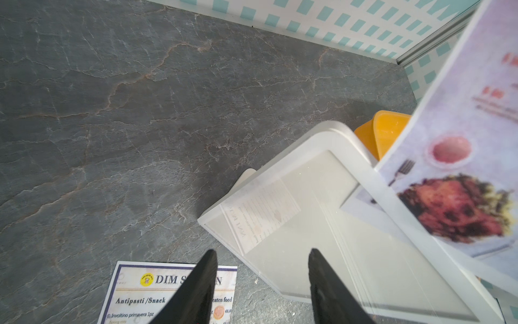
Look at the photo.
Question: Should the hand be moved left or right to match up with the white menu holder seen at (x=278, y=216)? Tell me briefly.
Answer: From what I can see, right.

Question: What's the along-axis gap between the gripper tips and the white menu holder in mm? Tell me briefly.
Answer: Roughly 50mm ahead of the tips.

